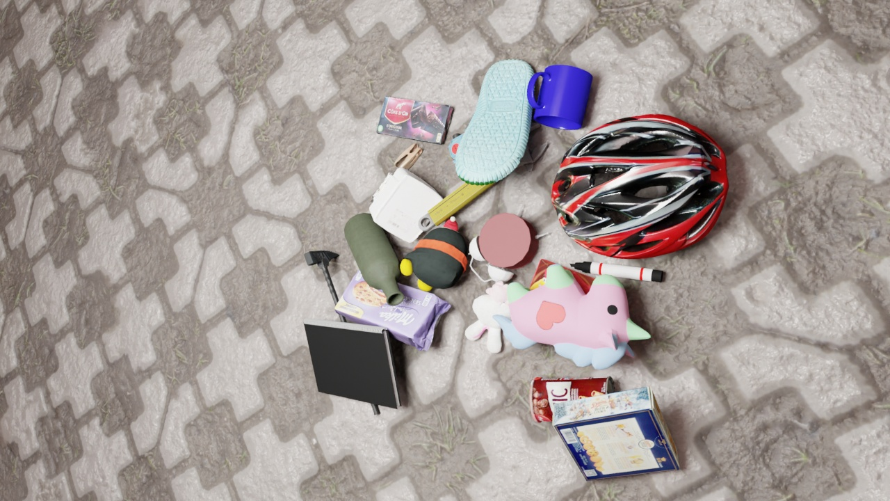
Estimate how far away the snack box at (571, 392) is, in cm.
99.4
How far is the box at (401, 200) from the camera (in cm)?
117.8
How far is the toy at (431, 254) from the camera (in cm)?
111.5
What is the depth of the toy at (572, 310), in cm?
97.6
